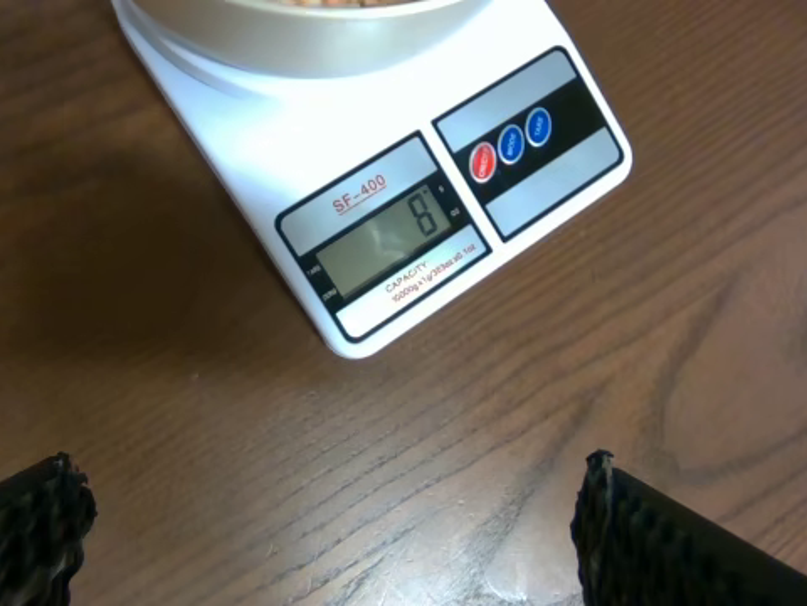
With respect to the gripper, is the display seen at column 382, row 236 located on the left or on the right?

I'd say right.

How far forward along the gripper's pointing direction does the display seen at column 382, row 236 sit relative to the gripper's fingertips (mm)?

Close to 124 mm.

